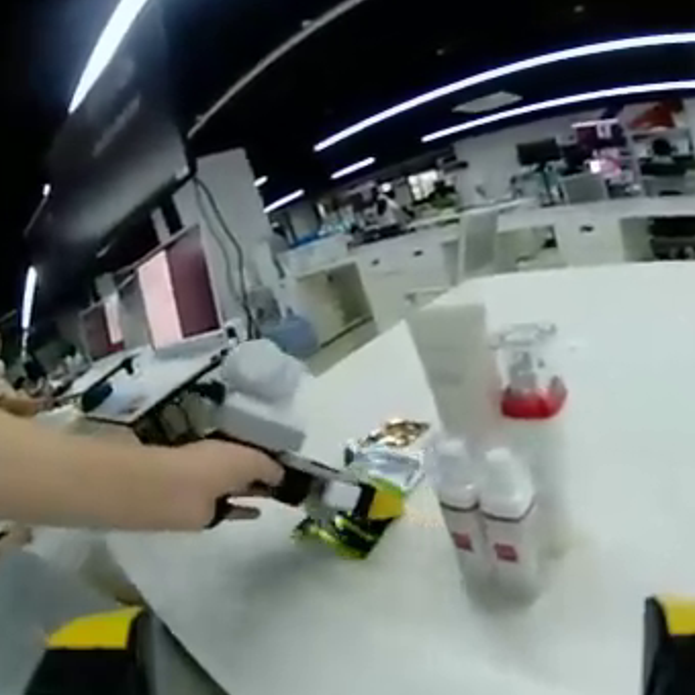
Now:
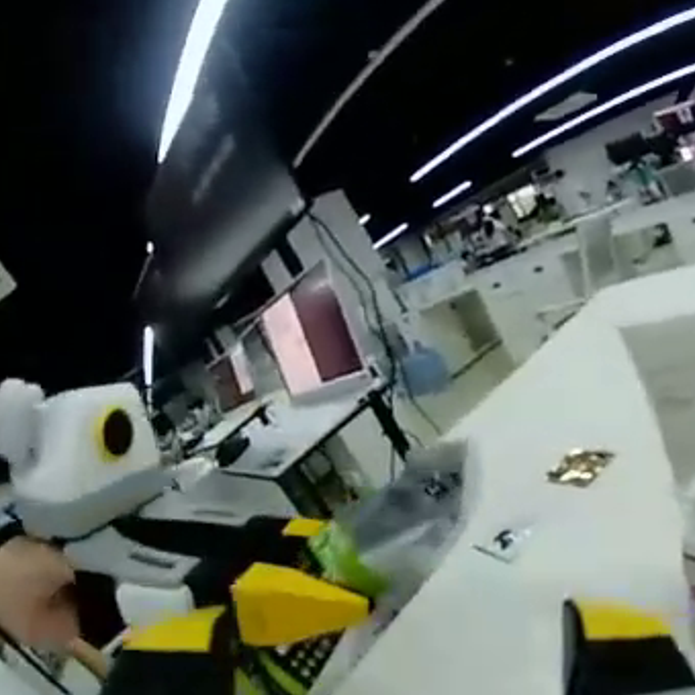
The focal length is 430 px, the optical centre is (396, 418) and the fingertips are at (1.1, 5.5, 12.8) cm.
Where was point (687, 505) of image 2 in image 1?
[439, 460]
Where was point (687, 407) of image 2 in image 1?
[457, 383]
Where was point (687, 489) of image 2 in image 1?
[438, 447]
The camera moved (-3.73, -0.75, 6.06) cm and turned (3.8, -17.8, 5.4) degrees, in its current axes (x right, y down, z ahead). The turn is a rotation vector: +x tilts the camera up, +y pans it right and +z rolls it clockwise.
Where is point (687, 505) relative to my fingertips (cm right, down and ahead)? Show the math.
Match in image 1: (439, 460)
Lens distortion: too large to triangulate
Estimated depth ≈ 17.1 cm
Right of the camera ≈ 14.2 cm
Down from the camera ≈ 4.2 cm
From the fingertips = (right, down, depth) − fingertips = (14.2, 4.2, 17.1) − (1.1, 5.5, 12.8) = (13.1, -1.3, 4.3) cm
Between the fingers? no
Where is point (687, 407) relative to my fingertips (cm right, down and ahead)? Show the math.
Match in image 1: (457, 383)
Lens distortion: too large to triangulate
Estimated depth ≈ 19.3 cm
Right of the camera ≈ 15.7 cm
Down from the camera ≈ -0.6 cm
From the fingertips = (right, down, depth) − fingertips = (15.7, -0.6, 19.3) − (1.1, 5.5, 12.8) = (14.6, -6.1, 6.5) cm
Between the fingers? no
